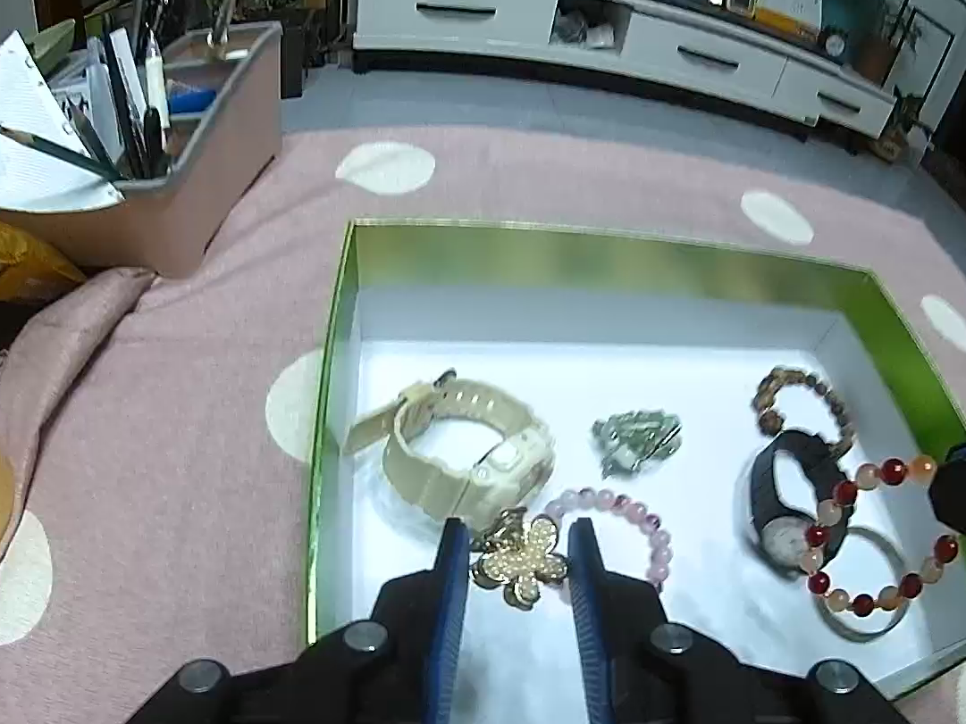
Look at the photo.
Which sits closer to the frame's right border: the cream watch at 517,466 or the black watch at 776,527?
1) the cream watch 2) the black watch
2)
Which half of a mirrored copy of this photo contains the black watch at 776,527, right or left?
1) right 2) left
2)
